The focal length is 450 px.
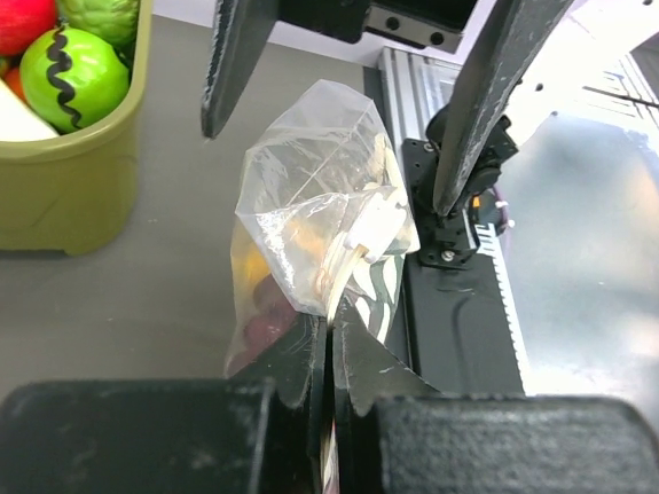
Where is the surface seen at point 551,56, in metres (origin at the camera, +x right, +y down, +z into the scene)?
(0.200, -0.171, 0.399)

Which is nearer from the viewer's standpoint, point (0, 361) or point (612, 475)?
point (612, 475)

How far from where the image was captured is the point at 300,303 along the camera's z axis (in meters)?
0.125

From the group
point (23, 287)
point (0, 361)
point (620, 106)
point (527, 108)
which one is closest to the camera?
point (0, 361)

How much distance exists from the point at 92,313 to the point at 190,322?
84 millimetres

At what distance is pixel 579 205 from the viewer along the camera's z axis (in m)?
0.654

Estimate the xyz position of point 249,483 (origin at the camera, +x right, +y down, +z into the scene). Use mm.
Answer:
(-6, 17, 32)

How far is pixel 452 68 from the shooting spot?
29.80 inches

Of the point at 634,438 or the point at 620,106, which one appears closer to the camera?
the point at 634,438

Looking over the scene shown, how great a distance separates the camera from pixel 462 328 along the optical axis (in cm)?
48.3

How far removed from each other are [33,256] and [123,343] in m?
0.118

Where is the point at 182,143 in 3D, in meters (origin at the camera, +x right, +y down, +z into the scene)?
(-0.169, -0.119, 0.514)

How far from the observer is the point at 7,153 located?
26.5 cm

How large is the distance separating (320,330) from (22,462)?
3.26 inches

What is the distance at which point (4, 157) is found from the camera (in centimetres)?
26.6

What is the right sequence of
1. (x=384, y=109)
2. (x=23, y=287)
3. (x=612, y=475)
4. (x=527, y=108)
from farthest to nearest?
(x=384, y=109) → (x=527, y=108) → (x=23, y=287) → (x=612, y=475)

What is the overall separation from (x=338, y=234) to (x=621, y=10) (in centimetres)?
39.0

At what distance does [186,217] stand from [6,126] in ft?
0.582

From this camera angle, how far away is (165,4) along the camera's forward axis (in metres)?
0.653

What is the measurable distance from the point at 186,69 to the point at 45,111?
0.270 m

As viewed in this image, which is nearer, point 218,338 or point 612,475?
point 612,475

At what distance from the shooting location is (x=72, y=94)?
33.3 centimetres

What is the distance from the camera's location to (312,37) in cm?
66.8
